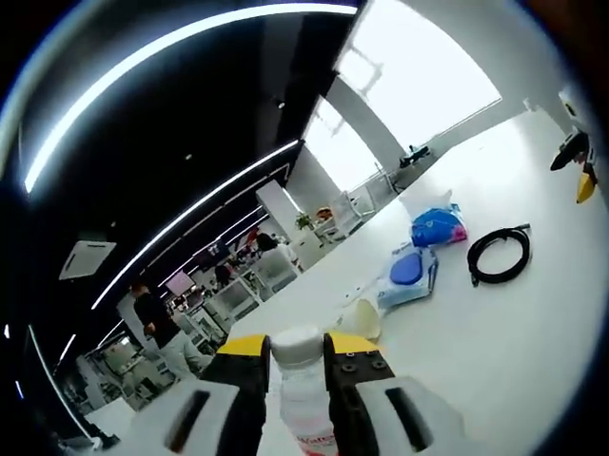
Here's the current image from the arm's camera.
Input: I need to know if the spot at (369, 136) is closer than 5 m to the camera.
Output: Yes.
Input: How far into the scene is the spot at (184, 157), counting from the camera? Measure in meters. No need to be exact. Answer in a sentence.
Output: That's 2.9 m.
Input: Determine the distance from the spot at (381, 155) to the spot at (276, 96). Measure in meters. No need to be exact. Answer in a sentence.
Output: That's roughly 2.2 m.
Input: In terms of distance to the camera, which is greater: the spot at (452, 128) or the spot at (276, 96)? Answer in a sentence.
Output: The spot at (276, 96) sits farther back.
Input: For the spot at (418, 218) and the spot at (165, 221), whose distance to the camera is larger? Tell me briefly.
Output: The spot at (165, 221), by depth.
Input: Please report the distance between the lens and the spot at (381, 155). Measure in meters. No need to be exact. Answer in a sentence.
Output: It's roughly 3.2 m from the lens.
